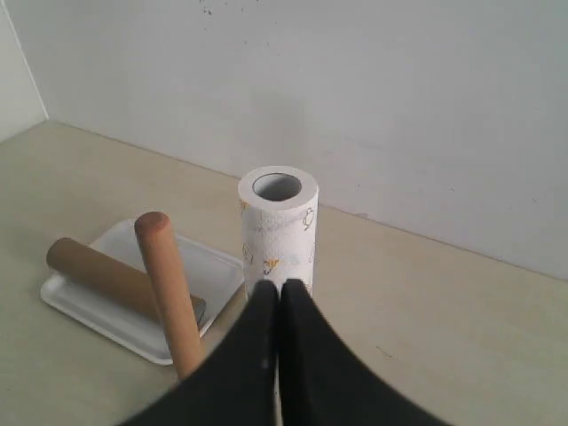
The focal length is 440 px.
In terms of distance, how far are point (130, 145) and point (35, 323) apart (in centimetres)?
48.3

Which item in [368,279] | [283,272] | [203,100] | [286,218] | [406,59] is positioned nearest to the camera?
[286,218]

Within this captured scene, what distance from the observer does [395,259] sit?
0.697 meters

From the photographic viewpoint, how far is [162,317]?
352 mm

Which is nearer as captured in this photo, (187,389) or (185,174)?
(187,389)

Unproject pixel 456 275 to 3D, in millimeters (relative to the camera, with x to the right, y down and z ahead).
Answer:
(264, 122, 667)

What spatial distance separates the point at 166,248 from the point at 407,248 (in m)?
0.496

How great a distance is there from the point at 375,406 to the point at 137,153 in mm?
980

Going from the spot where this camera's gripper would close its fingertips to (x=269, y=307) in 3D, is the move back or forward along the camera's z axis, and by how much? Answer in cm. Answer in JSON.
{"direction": "back", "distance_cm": 2.2}

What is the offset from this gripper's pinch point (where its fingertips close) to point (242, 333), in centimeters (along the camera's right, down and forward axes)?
(-0.7, -0.4, -3.3)

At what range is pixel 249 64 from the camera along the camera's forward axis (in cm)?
71.0

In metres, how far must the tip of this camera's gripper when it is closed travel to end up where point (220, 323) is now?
0.518

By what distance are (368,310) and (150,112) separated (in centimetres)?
58.6

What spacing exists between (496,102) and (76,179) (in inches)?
30.69

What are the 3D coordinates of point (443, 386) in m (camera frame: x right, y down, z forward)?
(0.192, 0.229, 0.529)

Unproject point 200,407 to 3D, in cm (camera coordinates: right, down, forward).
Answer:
(-1.2, 3.0, 6.2)

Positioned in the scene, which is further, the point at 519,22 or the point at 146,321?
the point at 146,321

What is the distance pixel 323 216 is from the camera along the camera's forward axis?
2.578 feet

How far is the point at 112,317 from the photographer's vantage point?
0.621 meters

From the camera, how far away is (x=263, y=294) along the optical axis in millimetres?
106

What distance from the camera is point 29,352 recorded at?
582mm

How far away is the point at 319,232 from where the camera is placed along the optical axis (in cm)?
75.2

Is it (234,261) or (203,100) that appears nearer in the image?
(234,261)

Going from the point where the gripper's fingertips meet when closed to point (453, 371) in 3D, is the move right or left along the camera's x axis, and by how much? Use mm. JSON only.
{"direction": "right", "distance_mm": 212}

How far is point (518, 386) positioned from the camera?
52.7 centimetres

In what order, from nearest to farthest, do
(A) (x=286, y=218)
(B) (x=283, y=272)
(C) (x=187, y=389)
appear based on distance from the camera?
(C) (x=187, y=389) → (A) (x=286, y=218) → (B) (x=283, y=272)

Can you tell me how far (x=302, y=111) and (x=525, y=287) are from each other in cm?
42.8
